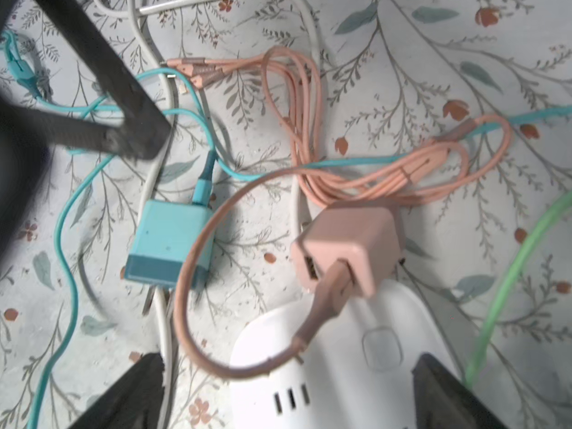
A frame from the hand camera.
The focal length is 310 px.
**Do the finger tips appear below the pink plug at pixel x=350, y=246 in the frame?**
Yes

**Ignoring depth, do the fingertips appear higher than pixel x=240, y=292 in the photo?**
No

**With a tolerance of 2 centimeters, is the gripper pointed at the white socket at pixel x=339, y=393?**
No

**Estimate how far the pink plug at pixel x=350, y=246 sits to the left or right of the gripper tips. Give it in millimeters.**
right by 26

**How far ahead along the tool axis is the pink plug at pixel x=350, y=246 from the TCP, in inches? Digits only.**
1.6

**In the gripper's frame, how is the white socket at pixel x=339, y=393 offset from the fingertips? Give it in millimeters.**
right by 23; down by 43; forward by 20

